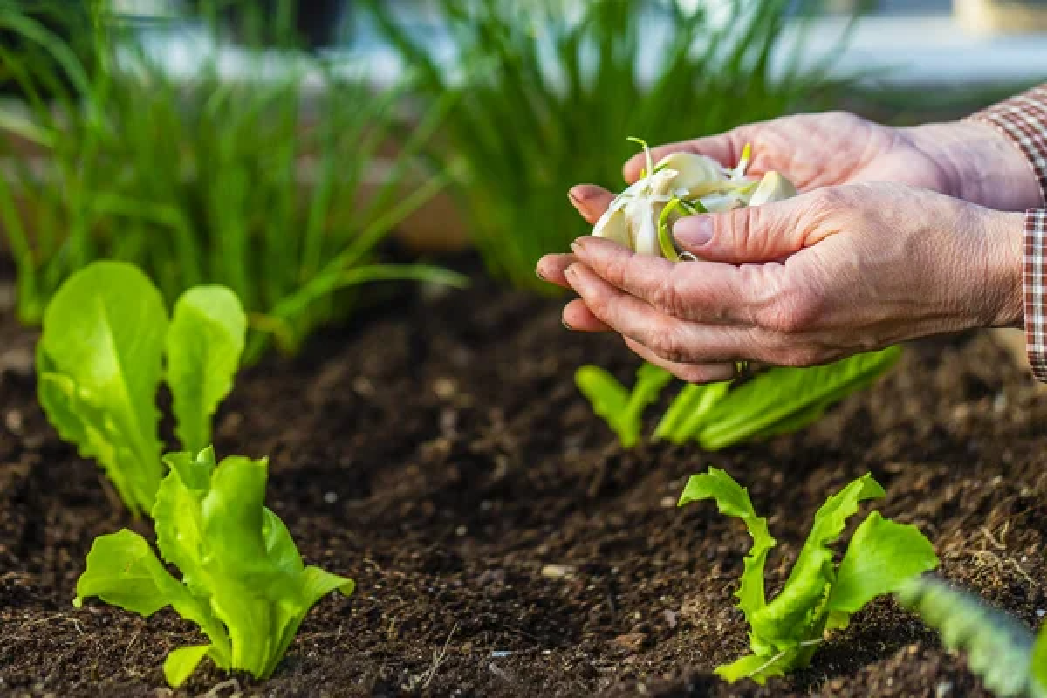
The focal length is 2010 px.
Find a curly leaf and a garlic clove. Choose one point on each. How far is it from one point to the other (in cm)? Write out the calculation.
Curly leaf: pixel (107, 374), depth: about 79.5 cm
Garlic clove: pixel (693, 173), depth: about 74.5 cm
Difference across the image: about 24.0 cm
Depth difference = 79.5 - 74.5 = 5.0 cm
Distance = sqrt(difference across the image^2 + depth difference^2) = sqrt(24.0^2 + 5.0^2) = 24.5 cm
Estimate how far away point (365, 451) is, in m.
0.949
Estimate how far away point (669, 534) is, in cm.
81.9
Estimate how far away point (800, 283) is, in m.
0.675
